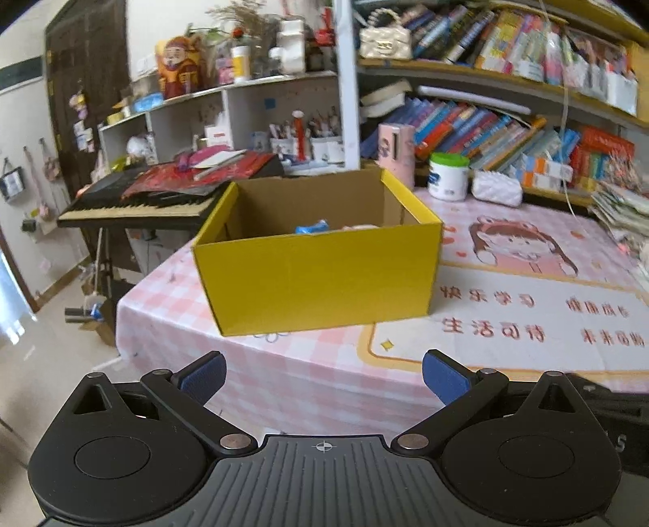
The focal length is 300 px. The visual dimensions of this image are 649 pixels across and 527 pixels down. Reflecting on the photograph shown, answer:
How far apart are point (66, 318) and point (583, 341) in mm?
1814

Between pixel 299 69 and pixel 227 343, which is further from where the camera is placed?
pixel 299 69

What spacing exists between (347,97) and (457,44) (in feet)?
1.12

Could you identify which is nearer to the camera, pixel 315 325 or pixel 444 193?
pixel 315 325

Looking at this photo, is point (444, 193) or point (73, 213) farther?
point (73, 213)

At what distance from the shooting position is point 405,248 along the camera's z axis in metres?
0.28

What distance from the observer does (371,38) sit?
0.56 metres

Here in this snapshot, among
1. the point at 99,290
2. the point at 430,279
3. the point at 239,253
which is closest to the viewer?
the point at 239,253

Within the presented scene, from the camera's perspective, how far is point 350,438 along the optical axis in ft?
0.20

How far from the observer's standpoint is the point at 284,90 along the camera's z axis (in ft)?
3.17

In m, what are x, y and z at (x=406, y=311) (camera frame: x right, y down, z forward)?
(0.090, 0.036, 0.331)

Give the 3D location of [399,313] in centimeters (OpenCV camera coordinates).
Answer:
(8.3, 3.7, 33.1)

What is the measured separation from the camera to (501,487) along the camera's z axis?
0.04m

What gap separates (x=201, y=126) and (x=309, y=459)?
140.2 cm

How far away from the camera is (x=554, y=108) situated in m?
0.58

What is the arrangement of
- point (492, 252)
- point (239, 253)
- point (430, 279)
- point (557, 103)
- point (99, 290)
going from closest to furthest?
point (239, 253)
point (430, 279)
point (492, 252)
point (557, 103)
point (99, 290)

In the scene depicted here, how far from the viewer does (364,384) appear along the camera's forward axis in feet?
0.94

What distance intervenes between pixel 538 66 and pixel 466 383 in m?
0.80

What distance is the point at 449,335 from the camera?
1.027 ft

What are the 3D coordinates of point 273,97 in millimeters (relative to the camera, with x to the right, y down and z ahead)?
(-198, -692, 992)

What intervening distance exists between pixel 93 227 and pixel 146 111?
50.2cm

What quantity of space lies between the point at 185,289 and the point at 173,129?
1.01 metres

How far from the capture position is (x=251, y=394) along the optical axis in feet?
1.24
